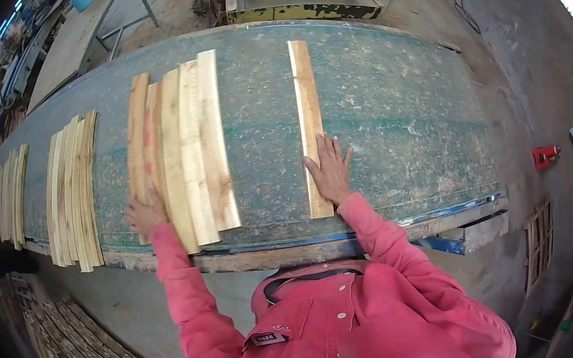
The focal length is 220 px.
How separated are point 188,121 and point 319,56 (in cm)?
42.9

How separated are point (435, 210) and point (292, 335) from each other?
0.555m

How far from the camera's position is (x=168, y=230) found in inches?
16.99

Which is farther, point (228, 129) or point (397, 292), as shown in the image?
point (228, 129)

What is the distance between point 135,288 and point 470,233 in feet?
5.939

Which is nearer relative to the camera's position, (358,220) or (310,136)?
(358,220)

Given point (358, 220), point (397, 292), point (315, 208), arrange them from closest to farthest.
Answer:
point (397, 292)
point (358, 220)
point (315, 208)

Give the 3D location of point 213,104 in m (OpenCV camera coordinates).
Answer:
(-0.191, -0.191, 0.527)

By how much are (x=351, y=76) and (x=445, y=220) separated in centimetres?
53.2

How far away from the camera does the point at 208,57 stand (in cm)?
54.9

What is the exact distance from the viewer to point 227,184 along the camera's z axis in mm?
504

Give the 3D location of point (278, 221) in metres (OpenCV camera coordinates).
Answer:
(-0.020, 0.101, 0.518)

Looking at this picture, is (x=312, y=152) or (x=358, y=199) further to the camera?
(x=312, y=152)

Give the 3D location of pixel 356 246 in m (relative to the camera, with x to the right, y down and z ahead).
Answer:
(0.178, 0.176, 0.530)

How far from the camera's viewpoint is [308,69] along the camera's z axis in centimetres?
56.6

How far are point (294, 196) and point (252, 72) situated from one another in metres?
0.374

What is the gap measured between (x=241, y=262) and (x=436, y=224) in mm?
564

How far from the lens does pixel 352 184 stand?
1.807 ft

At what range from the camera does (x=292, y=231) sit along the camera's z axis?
1.696 feet

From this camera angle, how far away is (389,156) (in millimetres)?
566

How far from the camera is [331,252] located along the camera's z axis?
0.523 m

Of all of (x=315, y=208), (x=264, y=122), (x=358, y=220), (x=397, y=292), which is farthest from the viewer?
(x=264, y=122)

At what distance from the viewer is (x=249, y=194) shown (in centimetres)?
52.9
